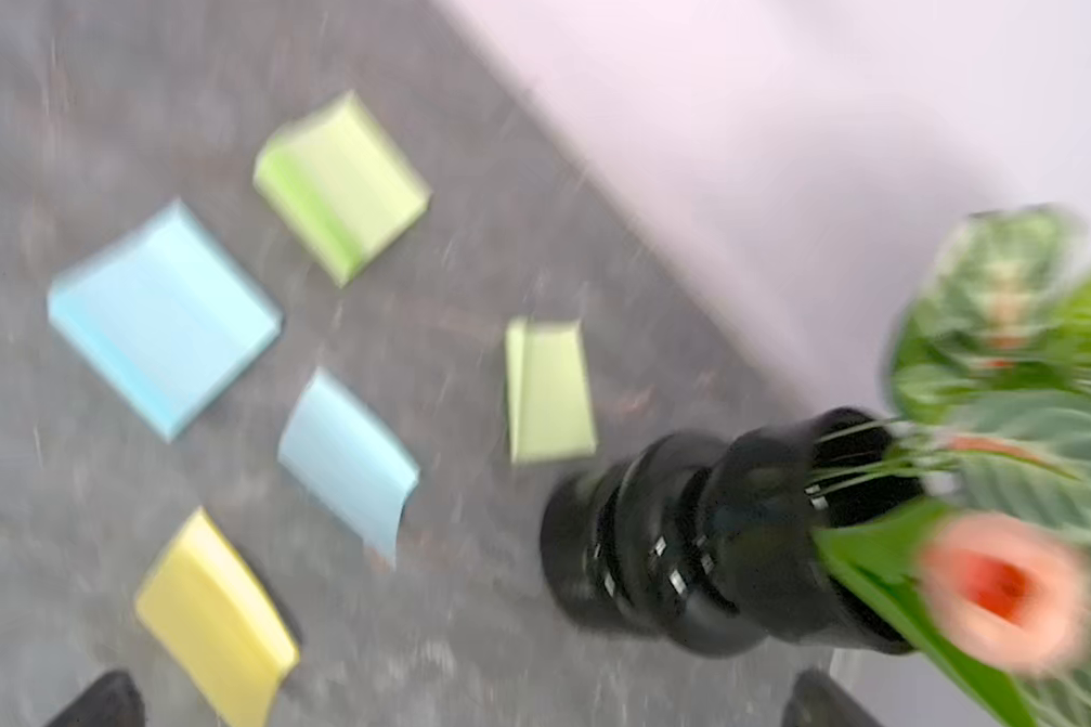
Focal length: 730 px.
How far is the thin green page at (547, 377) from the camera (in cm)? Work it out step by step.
Actual size ≈ 8.5 cm
Opposite edges: (543, 321), (554, 460)
Size in pixels = sqrt((554 - 543)^2 + (460 - 321)^2) = 139 px
Depth = focal length * actual size / size in pixels = 730 * 8.5 / 139 = 44.6 cm
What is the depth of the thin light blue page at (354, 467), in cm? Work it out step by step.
Actual size ≈ 5.2 cm
Opposite edges: (321, 503), (390, 430)
Size in pixels = sqrt((390 - 321)^2 + (503 - 430)^2) = 100 px
Depth = focal length * actual size / size in pixels = 730 * 5.2 / 100 = 38.0 cm
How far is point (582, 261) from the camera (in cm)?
52.5
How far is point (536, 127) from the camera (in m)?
0.545
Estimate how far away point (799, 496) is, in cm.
29.1
